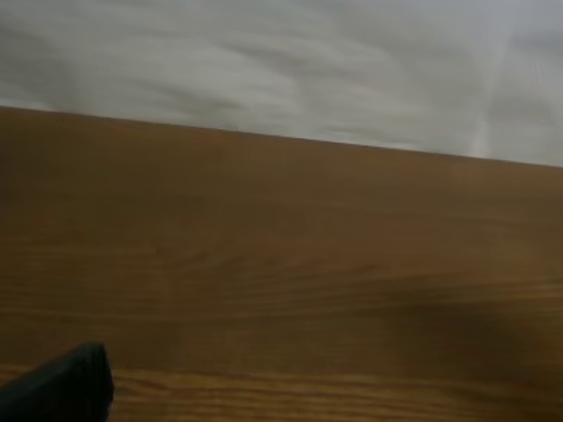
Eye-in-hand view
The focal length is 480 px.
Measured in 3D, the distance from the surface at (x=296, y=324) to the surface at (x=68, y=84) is 46.1 cm.
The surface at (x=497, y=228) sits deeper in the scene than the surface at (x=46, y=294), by 13.5 cm.
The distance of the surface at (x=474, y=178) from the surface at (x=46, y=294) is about 49.0 cm.
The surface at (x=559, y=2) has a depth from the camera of 54.0 cm.
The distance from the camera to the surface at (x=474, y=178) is 59.6 cm.
